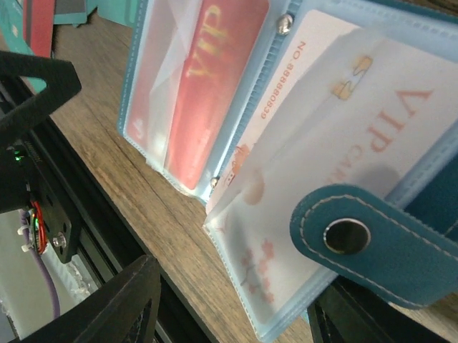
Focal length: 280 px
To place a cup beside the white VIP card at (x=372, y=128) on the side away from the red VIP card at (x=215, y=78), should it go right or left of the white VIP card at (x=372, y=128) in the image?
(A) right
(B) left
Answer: (A)
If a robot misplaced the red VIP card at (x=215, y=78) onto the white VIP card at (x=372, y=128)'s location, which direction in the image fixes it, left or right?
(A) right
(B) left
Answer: (B)
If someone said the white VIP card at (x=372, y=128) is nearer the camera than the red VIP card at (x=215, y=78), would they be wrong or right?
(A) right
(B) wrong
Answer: (A)
